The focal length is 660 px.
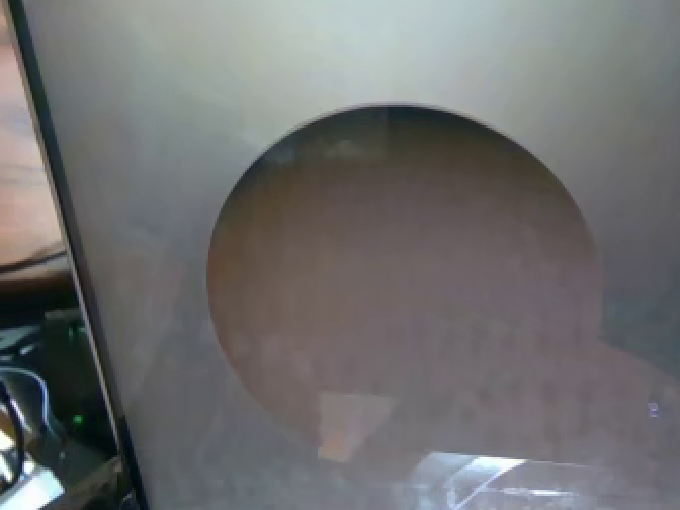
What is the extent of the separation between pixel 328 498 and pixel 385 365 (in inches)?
0.85

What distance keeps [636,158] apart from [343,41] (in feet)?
0.107

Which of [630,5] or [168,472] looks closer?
[630,5]

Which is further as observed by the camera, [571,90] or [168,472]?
[168,472]

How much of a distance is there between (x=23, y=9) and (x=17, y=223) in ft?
1.188

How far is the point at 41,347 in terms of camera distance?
1.614ft

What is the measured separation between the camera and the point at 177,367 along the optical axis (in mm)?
84

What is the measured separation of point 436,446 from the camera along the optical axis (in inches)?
3.22

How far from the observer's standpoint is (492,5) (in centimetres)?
6.3

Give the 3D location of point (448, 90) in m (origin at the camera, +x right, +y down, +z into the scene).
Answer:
(0.011, -0.017, 0.067)

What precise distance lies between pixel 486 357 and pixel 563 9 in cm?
3.9

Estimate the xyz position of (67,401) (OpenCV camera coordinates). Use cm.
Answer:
(-18.5, 10.1, 48.4)

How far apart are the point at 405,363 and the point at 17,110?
286mm

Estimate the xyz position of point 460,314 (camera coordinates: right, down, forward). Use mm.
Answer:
(14, 7, 75)

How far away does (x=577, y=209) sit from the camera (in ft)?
0.225

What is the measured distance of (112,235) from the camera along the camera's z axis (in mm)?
79

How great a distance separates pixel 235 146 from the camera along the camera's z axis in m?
0.073

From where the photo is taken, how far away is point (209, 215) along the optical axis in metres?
0.076

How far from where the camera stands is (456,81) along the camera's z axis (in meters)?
0.066
